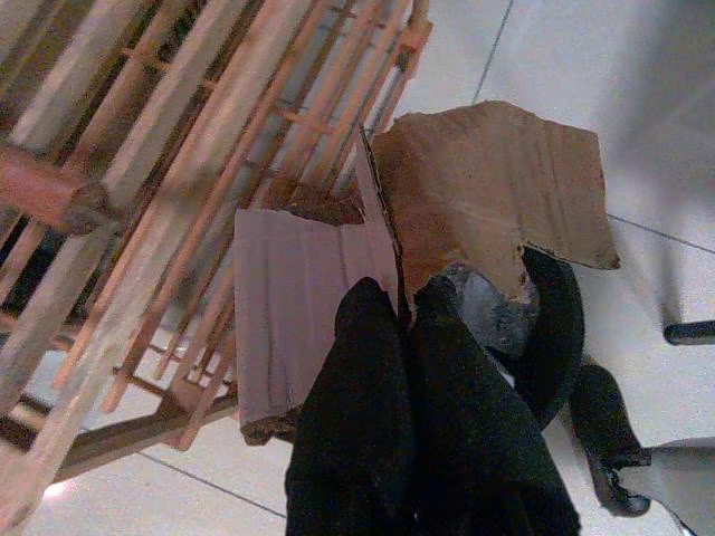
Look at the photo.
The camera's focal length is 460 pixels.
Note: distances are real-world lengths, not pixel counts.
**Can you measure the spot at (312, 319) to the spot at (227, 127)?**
11.3cm

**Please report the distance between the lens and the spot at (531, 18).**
70.0cm

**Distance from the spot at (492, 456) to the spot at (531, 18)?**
80.3cm

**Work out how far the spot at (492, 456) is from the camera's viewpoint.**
5.6cm

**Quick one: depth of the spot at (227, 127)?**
19.9cm

